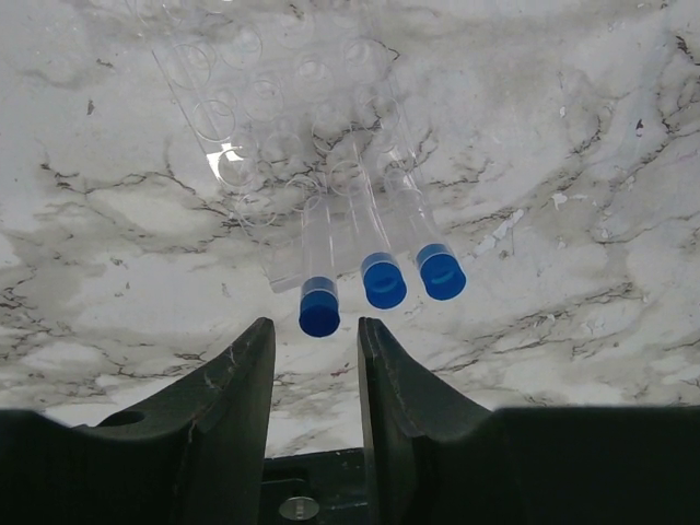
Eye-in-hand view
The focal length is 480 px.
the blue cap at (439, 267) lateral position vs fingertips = 3.7 cm to the right
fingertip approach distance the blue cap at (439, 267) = 1.3 cm
